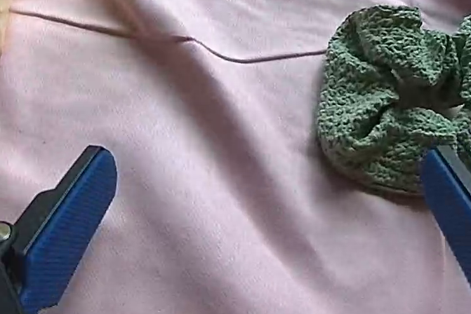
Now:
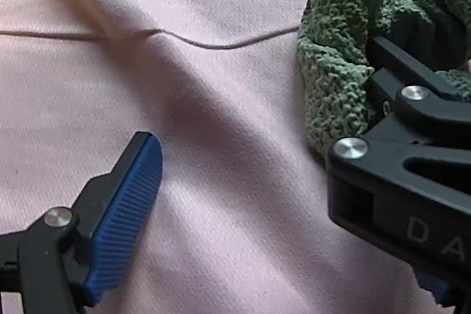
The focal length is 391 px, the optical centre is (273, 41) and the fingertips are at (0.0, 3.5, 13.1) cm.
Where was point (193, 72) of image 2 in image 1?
[215, 77]
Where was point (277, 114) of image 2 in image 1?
[276, 121]
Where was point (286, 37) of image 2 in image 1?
[288, 61]
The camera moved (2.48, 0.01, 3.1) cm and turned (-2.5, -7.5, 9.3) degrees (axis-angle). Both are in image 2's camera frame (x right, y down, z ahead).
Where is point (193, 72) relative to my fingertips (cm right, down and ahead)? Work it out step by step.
In image 1: (215, 77)
Lens distortion: small
With the camera's turn undone = (215, 77) rotated by (2.5, 7.5, -9.3) degrees = (272, 64)
Disparity in x = 272 - 193 = 79 px
Pixels from centre = 272 - 273 = -1 px
Depth = (focal length × move right - pixels from centre × move ahead) / disparity = (391 × 2.48 - (-1) × 3.1) / 79 = (969.68 - (-3.1)) / 79 = 972.78 / 79 = 12.3 cm
Right of the camera = (x - centre x) × depth / focal length = (193 - 273) × 12.3 / 391 = -2.5 cm
Down from the camera = (y - centre y) × depth / focal length = (72 - 41) × 12.3 / 391 = 1.0 cm
From the fingertips = (right, down, depth) - fingertips = (-2.5, 1.0, 12.3) - (0.0, 3.5, 13.1) = (-2.5, -2.5, -0.8) cm
Between the fingers? no
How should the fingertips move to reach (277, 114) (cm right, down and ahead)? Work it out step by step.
In image 1: (276, 121)
Lens distortion: small
With the camera's turn undone = (276, 121) rotated by (2.5, 7.5, -9.3) degrees = (339, 99)
Disparity in x = 339 - 277 = 62 px
Pixels from centre = 339 - 273 = 66 px
Depth = (focal length × move right - pixels from centre × move ahead) / disparity = (391 × 2.48 - 66 × 3.1) / 62 = (969.68 - 204.6) / 62 = 765.08 / 62 = 12.3 cm
Right of the camera = (x - centre x) × depth / focal length = (277 - 273) × 12.3 / 391 = 0.1 cm
Down from the camera = (y - centre y) × depth / focal length = (114 - 41) × 12.3 / 391 = 2.3 cm
From the fingertips = (right, down, depth) - fingertips = (0.1, 2.3, 12.3) - (0.0, 3.5, 13.1) = (0.1, -1.2, -0.8) cm
Between the fingers? maybe
